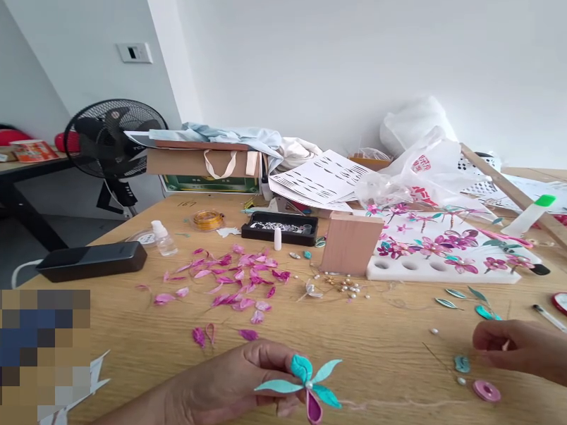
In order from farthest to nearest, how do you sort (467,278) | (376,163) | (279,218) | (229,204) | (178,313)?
(376,163)
(229,204)
(279,218)
(467,278)
(178,313)

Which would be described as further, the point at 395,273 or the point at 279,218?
the point at 279,218

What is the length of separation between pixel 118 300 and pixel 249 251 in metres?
0.220

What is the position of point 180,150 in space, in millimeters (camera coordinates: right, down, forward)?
(-277, -220, 596)

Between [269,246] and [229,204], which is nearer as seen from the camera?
[269,246]

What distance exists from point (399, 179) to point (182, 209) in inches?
23.84

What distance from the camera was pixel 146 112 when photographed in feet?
2.857

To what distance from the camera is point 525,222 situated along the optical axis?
0.496 metres

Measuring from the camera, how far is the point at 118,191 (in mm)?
1100

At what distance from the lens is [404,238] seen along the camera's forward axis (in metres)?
0.480

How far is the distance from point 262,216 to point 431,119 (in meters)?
0.831

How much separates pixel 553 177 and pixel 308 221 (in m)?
1.239

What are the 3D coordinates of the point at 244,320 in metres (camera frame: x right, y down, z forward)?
(-0.054, 0.199, 0.316)

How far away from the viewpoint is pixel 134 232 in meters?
0.511

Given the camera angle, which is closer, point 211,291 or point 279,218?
point 211,291

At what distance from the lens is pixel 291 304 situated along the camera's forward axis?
339mm

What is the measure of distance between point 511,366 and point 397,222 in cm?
34.7

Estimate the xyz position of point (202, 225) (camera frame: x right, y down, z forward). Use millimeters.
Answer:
(-189, 41, 522)

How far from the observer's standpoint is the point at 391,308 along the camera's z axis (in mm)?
334

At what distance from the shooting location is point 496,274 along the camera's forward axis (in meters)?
0.372

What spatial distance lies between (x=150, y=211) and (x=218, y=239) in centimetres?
26.3

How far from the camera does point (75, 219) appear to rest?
1.938 m

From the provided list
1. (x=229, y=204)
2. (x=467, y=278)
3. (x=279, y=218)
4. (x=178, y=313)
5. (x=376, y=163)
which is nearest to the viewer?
(x=178, y=313)
